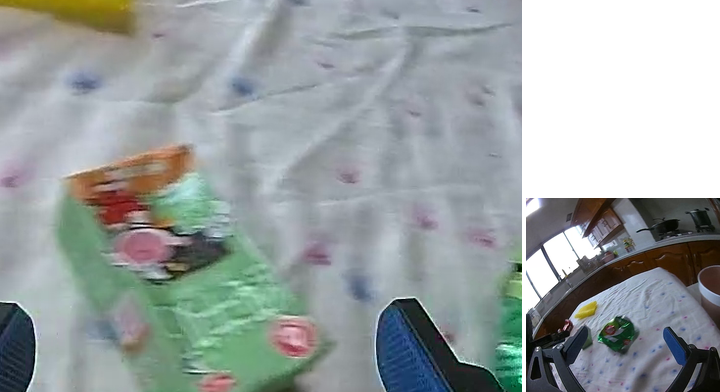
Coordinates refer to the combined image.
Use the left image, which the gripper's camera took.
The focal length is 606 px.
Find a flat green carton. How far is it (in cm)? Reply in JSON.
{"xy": [196, 306], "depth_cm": 16.9}
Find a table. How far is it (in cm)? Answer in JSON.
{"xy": [374, 58], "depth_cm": 34.2}
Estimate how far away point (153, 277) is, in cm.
17.2
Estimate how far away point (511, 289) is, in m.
0.207
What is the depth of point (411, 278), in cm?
23.9
